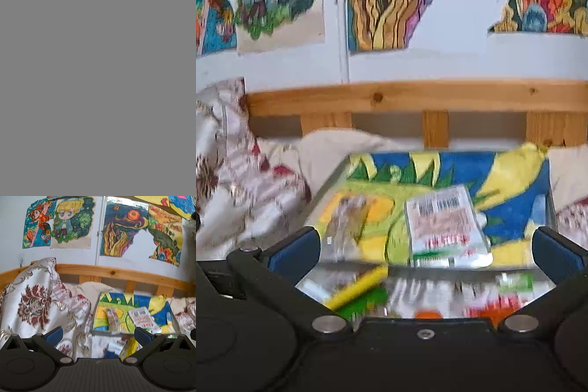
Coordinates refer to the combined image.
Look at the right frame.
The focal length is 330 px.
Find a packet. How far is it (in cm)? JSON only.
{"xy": [444, 220], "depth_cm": 45.4}
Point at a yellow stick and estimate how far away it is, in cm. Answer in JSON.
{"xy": [355, 286], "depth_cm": 31.9}
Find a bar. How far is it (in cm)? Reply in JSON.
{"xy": [348, 220], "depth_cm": 42.7}
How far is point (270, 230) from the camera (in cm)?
43.0
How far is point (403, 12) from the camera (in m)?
0.622
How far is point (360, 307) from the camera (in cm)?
31.9
